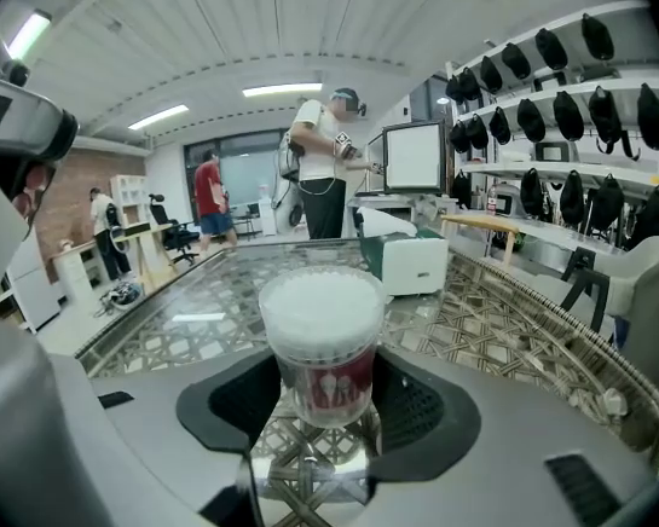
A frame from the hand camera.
Prompt: Depth of the box at 414,260 from the viewer? (in cm) Round it. Answer in a sentence.
Response: Its depth is about 21 cm.

Prompt: Depth of pixel 269,157 from the viewer? (in cm) Round it. Answer in a sentence.
Response: Its depth is about 379 cm.

Prompt: Depth of pixel 415,187 from the viewer? (in cm) Round it. Answer in a sentence.
Response: Its depth is about 101 cm.

Prompt: Depth of pixel 353,99 from the viewer? (in cm) Round it. Answer in a sentence.
Response: Its depth is about 101 cm.

